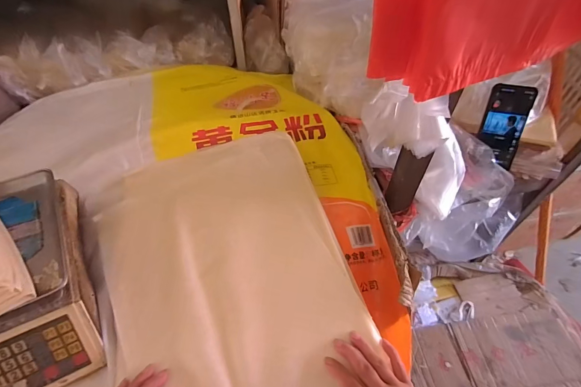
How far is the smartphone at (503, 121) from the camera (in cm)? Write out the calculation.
Edges: (532, 86), (502, 167)
Real span parallel to the image plane ≈ 16.0 cm
Span in the image = √((532 − 502)² + (167 − 86)²) = 86 px
Focal length ≈ 310 px
Depth = focal length × real span ÷ span in the image = 310 × 16.0 ÷ 86 = 57.7 cm
